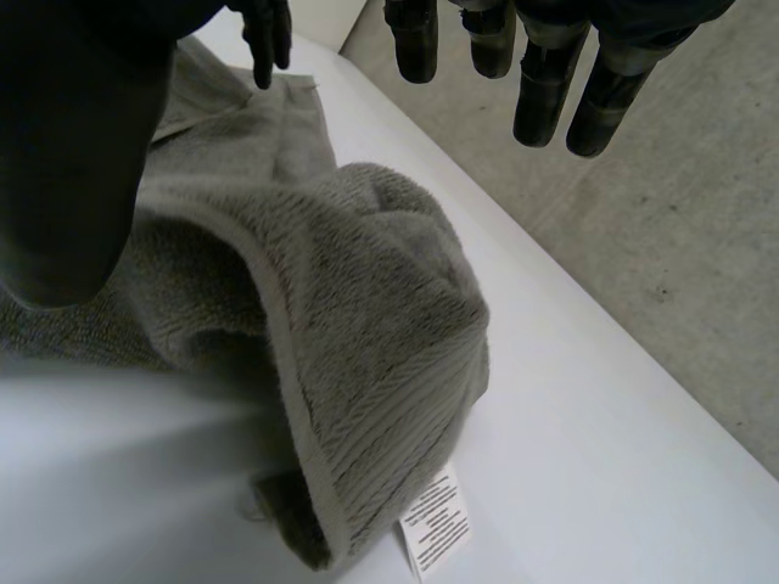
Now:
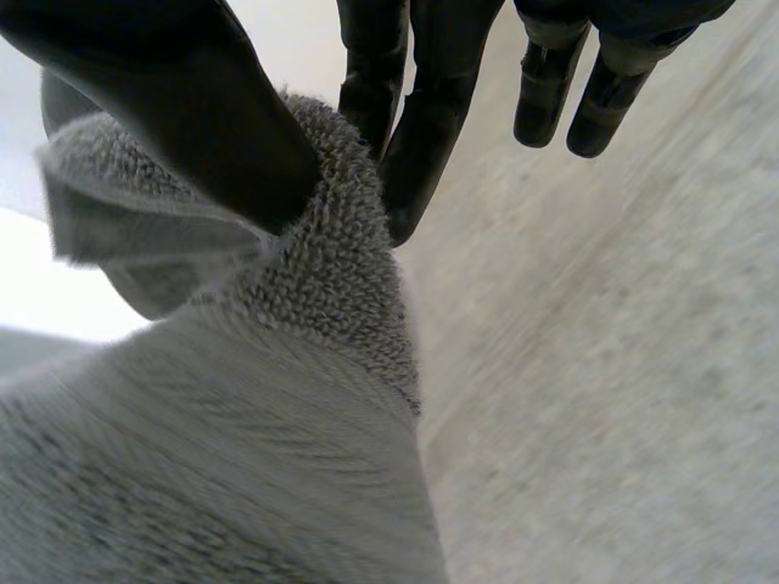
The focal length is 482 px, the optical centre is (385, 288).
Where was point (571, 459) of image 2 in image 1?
[726, 178]
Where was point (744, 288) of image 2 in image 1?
out of view
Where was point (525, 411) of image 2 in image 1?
[682, 142]
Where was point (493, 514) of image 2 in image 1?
[642, 232]
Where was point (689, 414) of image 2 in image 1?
out of view
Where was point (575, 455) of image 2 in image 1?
[730, 175]
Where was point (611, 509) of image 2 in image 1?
[761, 215]
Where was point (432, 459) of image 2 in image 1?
[582, 194]
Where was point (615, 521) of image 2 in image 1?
[763, 225]
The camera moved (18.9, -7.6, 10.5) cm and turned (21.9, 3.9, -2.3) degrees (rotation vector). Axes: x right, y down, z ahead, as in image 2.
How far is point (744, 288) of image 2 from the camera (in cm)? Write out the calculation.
Match in image 1: out of view, so can't triangulate
Depth ≈ 50.6 cm
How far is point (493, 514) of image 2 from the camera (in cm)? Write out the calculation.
Match in image 1: (642, 232)
Lens distortion: small
Corrected for the turn = (642, 232) rotated by (-21.9, -3.9, 2.3) degrees = (607, 428)
Parallax in x = 607 − 493 = 114 px
Pixels from centre = 607 − 385 = 222 px
Depth = (focal length × move right − pixels from centre × move ahead) / parallax = (482 × 18.9 − 222 × 10.5) / 114 = (9109.8 − 2331) / 114 = 6778.8 / 114 = 59.5 cm
